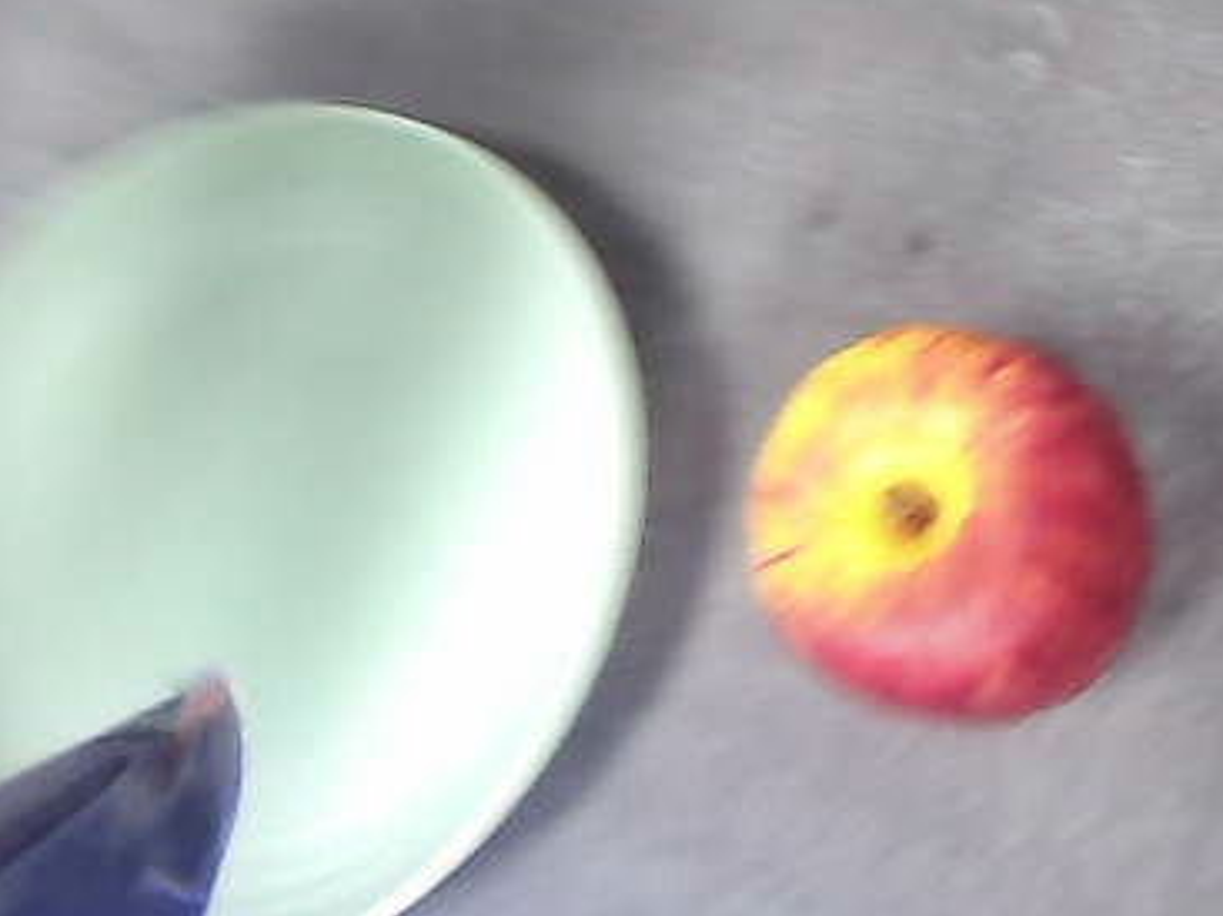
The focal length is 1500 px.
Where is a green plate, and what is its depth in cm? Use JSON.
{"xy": [225, 519], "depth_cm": 36.1}
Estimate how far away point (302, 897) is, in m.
0.318
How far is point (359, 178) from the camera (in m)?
0.361
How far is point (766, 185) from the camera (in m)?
0.346
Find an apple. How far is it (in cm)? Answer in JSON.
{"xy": [950, 519], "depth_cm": 24.9}
